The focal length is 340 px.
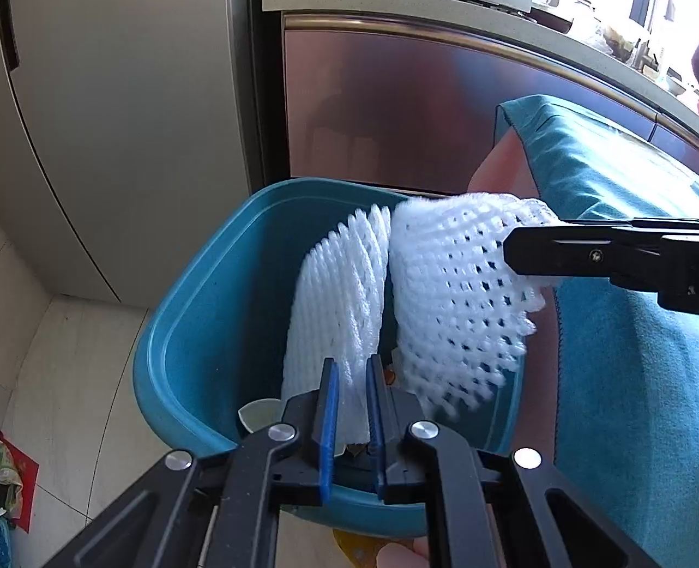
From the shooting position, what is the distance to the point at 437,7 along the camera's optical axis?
0.347m

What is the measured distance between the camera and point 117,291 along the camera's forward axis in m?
0.815

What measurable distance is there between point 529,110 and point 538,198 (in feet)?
0.476

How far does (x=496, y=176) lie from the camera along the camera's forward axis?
0.363 m

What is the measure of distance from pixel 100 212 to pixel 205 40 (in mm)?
466

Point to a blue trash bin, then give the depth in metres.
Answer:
(172,321), 0.164 metres

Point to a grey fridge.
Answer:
(90,108)

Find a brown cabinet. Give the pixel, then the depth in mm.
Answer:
[401,102], 485 mm

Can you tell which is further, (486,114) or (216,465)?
(486,114)

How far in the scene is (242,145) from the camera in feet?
1.539

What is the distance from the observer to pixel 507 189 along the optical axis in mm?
332

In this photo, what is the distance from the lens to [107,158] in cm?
47.0

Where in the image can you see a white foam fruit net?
[330,299]

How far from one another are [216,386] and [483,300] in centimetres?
18.8

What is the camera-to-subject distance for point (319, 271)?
16.4 cm

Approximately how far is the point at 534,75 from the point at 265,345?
1.808 feet

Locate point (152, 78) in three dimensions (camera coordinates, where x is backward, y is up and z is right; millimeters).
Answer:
(-364, 303, -292)

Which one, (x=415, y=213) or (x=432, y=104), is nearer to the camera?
(x=415, y=213)

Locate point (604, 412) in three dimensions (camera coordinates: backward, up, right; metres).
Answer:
(-0.098, -0.052, 0.102)

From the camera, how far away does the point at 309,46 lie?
0.416 metres

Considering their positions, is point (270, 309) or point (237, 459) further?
point (270, 309)
